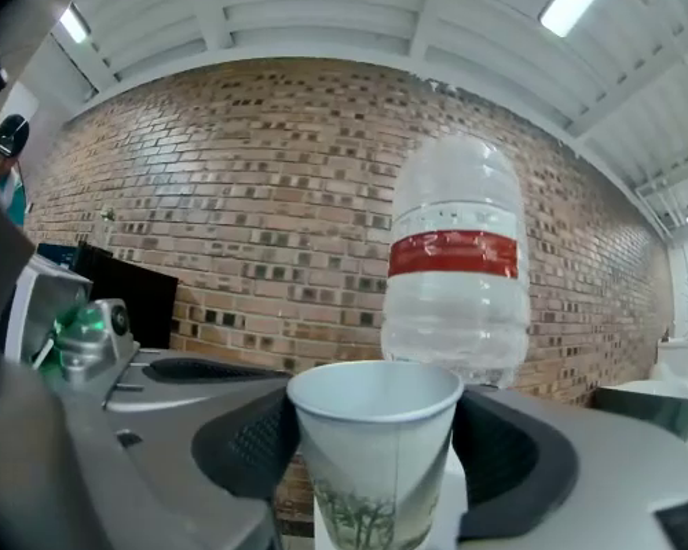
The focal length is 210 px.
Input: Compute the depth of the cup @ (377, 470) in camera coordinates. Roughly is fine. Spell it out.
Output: five centimetres
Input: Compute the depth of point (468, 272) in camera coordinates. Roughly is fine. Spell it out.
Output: twenty-two centimetres
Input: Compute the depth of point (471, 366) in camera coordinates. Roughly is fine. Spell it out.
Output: twenty centimetres
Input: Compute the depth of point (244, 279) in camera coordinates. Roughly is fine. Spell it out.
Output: seventy centimetres
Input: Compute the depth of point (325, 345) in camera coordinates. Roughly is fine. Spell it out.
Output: sixty-six centimetres
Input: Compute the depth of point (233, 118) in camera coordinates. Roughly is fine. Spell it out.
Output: eighty-three centimetres
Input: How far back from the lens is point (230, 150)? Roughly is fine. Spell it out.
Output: seventy-nine centimetres
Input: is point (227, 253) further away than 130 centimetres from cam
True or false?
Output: false
